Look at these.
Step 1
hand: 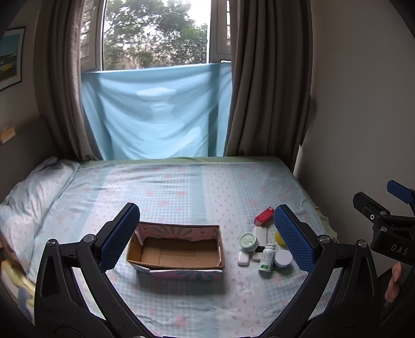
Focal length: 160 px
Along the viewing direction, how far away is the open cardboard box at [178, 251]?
The open cardboard box at [178, 251] sits about 501 mm away.
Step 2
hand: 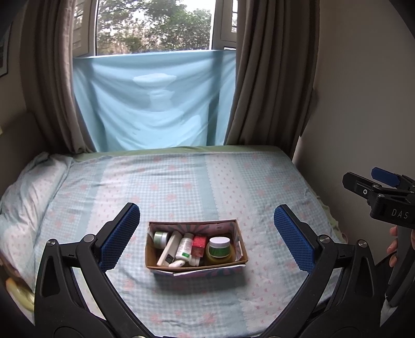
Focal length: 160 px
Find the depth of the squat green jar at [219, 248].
The squat green jar at [219, 248] sits about 485 mm away.
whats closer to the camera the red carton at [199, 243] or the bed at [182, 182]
The red carton, by the look of it.
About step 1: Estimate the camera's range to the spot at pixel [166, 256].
The depth is 481 mm.
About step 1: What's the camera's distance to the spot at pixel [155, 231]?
Looks like 509 mm.
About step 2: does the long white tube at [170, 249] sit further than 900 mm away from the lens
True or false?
false
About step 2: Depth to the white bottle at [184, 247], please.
It's about 513 mm away.
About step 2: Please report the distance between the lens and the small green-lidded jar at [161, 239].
Around 513 mm.
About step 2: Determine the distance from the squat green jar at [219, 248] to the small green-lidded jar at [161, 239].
My estimate is 209 mm.
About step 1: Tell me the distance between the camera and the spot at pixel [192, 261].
About 471 mm.
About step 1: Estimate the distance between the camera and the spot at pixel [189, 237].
528 mm from the camera.
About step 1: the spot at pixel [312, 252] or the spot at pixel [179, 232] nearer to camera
The spot at pixel [312, 252] sits closer.
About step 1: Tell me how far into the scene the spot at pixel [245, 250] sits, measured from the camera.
Maybe 501 mm.
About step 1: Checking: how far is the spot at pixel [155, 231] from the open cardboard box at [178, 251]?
Looks like 107 mm.
